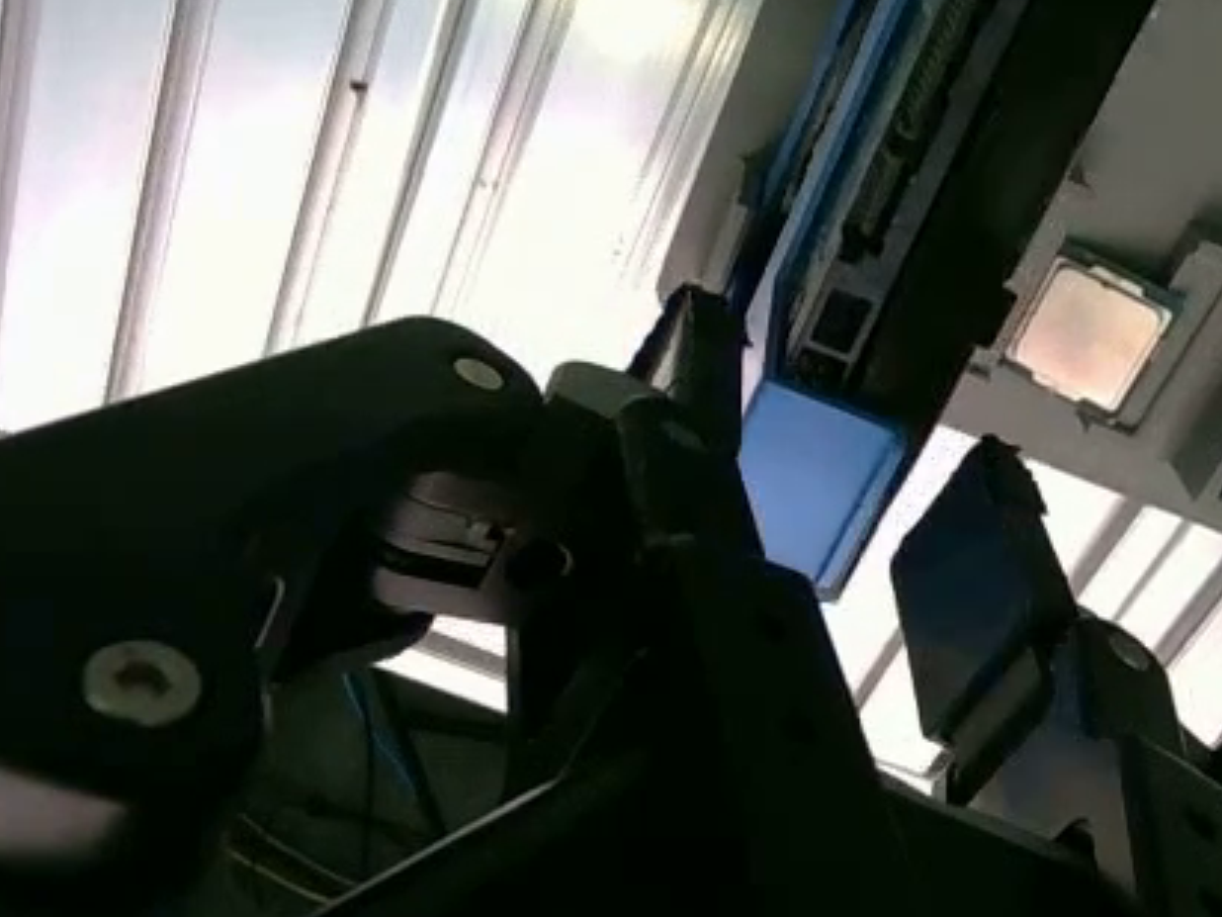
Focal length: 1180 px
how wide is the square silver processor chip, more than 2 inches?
no
